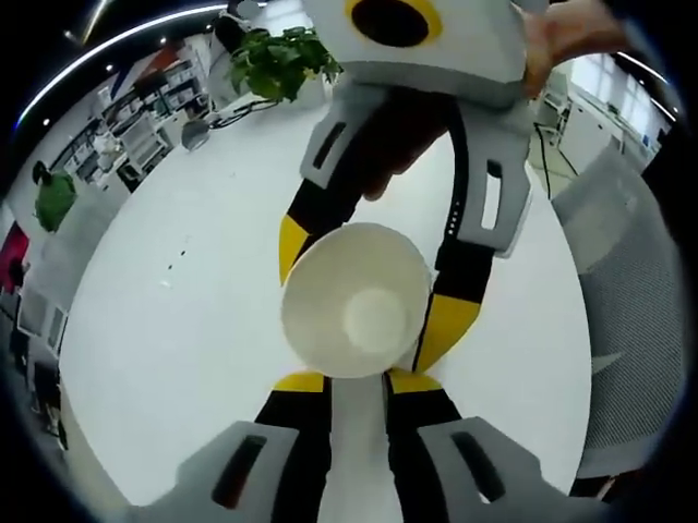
> Between the spot at (365,235) and the spot at (506,386), which is at greater depth?
A. the spot at (365,235)
B. the spot at (506,386)
B. the spot at (506,386)
> Determine the distance from the spot at (466,107) to the spot at (506,386).
A. 15 inches
B. 9 inches
B. 9 inches
> From the camera, how far is the spot at (539,336)?
A. 12 inches
B. 7 inches
B. 7 inches
> How far into the scene is the spot at (466,107), counting from the camera?
A. 3 inches
B. 1 inch
A. 3 inches
> From the camera, how far is the spot at (301,336)?
A. 2 inches
B. 4 inches
B. 4 inches
> The spot at (405,376) and the spot at (545,250): how much farther off is the second one?
A. 10 inches
B. 6 inches
C. 2 inches
D. 3 inches
B. 6 inches
> Kindly provide the distance between the spot at (405,376) and the spot at (301,336).
A. 2 inches
B. 3 inches
A. 2 inches
